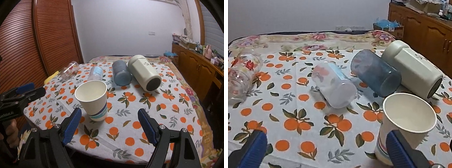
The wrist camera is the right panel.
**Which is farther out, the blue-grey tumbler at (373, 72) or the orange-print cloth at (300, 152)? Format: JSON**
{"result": "blue-grey tumbler"}

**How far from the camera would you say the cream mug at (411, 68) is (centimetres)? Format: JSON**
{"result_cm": 33.9}

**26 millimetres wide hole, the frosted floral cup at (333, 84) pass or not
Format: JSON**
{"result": false}

